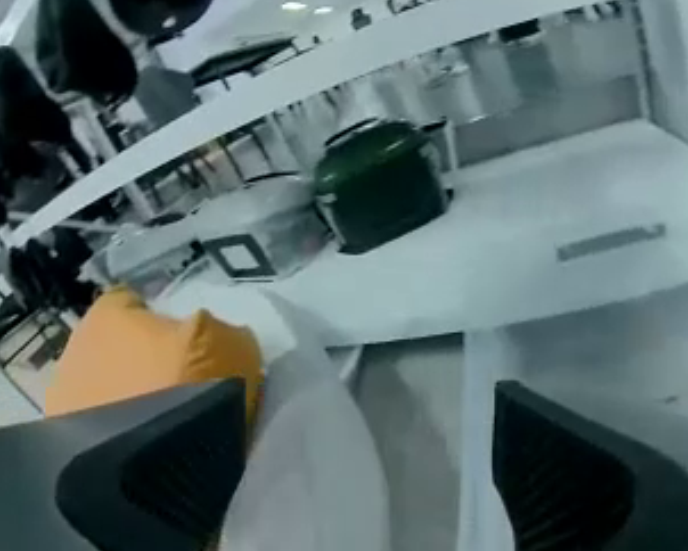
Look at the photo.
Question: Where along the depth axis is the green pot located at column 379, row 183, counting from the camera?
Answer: 73.4cm

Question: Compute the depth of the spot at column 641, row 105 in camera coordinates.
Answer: 69.7cm

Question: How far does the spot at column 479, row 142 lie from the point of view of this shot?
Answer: 92.2cm

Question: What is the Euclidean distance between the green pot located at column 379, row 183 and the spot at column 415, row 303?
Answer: 28.6cm

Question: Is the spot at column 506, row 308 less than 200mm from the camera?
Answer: no

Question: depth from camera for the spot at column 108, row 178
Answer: 58.4cm

